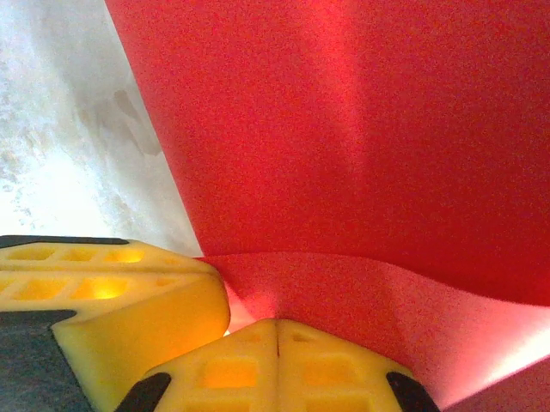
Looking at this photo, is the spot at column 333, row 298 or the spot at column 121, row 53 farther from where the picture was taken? the spot at column 121, row 53
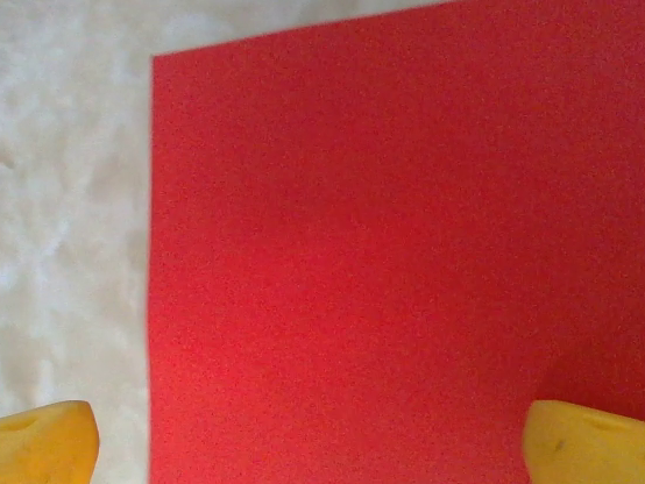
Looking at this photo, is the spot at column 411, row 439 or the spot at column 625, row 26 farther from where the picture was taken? the spot at column 411, row 439
